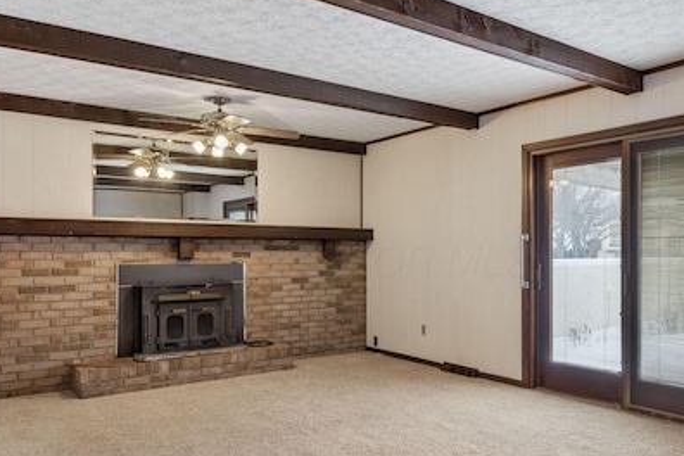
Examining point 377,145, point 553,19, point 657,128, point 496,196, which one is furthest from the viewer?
point 377,145

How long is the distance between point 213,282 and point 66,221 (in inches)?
57.6

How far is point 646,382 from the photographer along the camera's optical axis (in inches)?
164

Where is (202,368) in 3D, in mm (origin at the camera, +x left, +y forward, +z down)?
(1287, 5878, 1332)

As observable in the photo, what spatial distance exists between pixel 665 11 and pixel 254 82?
107 inches

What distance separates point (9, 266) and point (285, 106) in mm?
2710

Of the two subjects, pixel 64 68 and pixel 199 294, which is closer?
pixel 64 68

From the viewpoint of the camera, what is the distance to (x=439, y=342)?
6174 mm

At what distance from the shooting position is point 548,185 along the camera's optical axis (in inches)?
200

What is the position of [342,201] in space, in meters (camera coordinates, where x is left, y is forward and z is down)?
(-0.03, 7.31, -0.31)

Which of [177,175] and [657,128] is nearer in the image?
[657,128]

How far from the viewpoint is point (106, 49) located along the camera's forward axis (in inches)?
155

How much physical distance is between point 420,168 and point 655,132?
2.76 m

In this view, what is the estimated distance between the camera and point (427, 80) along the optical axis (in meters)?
4.69

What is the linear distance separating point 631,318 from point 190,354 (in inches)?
157

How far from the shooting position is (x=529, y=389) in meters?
5.02

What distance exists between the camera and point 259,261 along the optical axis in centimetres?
676

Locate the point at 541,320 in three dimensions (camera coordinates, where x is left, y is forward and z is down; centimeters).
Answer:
(-173, 507, 80)

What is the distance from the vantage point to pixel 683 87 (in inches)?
156

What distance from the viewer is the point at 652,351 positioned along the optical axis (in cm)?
415

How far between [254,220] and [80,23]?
3175mm

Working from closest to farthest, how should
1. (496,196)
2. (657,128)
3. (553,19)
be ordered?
1. (553,19)
2. (657,128)
3. (496,196)

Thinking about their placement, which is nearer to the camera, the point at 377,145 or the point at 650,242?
the point at 650,242
